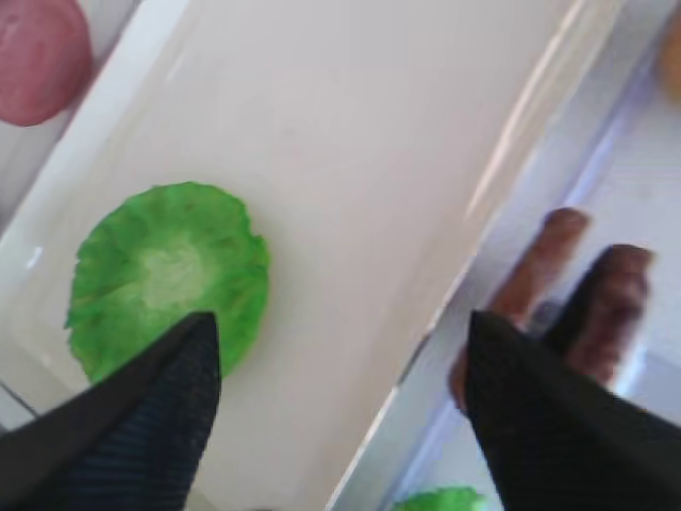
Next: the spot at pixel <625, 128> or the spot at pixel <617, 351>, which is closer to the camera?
the spot at pixel <617, 351>
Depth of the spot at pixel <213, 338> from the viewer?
11.7 centimetres
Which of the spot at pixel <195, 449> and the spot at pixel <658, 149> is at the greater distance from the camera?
the spot at pixel <658, 149>
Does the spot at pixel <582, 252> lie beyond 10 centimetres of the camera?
yes
